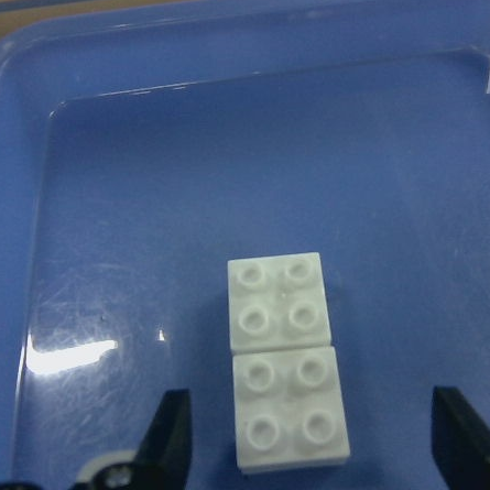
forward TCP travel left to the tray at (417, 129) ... 8 centimeters.
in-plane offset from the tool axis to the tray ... Right: 5 centimeters, then up: 9 centimeters.
